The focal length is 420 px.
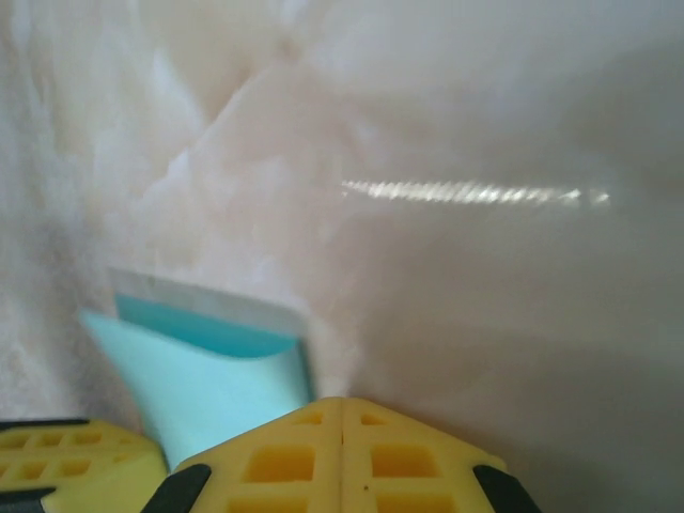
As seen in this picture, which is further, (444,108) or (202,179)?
(202,179)

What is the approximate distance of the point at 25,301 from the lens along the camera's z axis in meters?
0.207

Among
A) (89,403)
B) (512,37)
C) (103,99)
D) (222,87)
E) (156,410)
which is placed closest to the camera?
(512,37)

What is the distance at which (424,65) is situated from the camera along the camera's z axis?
67mm

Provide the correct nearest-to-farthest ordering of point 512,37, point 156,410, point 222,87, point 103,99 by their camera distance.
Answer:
1. point 512,37
2. point 222,87
3. point 103,99
4. point 156,410

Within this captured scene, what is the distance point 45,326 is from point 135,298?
95 mm

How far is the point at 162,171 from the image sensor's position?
0.114 meters

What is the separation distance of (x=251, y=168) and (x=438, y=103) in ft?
0.148

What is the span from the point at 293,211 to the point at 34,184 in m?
0.140

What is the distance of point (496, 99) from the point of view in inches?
2.44

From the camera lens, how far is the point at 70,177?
14.8 cm

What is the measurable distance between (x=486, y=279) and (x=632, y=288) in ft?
0.065

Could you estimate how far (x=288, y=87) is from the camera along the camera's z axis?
83 mm

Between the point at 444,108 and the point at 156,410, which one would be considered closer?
the point at 444,108

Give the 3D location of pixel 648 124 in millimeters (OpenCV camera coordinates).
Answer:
(38, -17, 52)

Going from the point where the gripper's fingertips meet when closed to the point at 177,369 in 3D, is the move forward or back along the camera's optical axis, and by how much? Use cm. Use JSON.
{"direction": "forward", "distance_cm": 4.0}

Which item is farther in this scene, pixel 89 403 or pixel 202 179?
pixel 89 403

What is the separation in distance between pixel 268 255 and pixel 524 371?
5.8 centimetres

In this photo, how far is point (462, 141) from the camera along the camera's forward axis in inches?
2.60

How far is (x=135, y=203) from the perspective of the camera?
0.414 ft

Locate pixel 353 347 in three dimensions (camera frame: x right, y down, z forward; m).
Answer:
(0.002, 0.018, 0.089)

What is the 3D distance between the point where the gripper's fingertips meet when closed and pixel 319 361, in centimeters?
1.4

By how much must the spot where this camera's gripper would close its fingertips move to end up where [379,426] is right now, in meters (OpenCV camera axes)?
(0.006, -0.005, -0.018)

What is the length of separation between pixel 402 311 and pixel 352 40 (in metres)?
0.050

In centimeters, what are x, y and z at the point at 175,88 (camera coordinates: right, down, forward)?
(-4.1, -4.3, 10.3)

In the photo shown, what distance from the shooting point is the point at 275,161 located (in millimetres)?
90

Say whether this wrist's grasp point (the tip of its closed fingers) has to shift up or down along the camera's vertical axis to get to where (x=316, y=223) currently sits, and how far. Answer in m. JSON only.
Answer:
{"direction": "up", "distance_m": 0.043}
